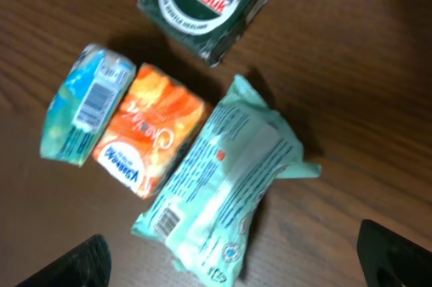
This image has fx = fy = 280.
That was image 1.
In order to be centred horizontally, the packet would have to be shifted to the right.
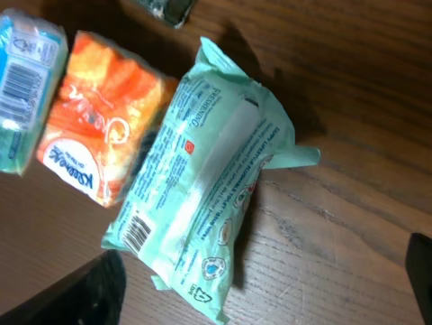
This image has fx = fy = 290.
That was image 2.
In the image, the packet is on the left.
